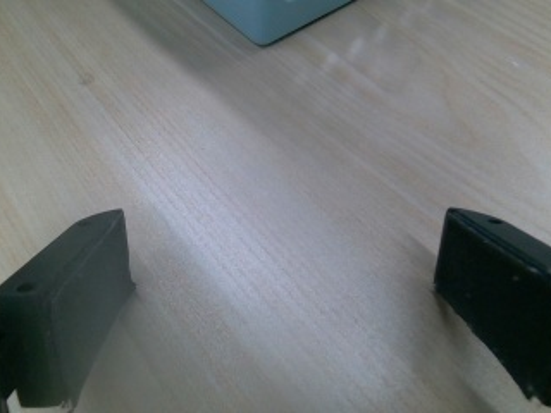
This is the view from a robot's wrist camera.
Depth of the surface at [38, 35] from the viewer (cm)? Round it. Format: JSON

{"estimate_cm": 15}

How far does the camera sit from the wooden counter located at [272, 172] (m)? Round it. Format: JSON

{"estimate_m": 0.12}

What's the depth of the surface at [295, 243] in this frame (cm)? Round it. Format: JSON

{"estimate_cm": 11}

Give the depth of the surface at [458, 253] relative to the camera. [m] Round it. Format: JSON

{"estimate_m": 0.08}

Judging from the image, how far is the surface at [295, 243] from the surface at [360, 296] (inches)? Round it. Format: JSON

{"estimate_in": 1}

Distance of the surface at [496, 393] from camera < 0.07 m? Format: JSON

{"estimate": false}

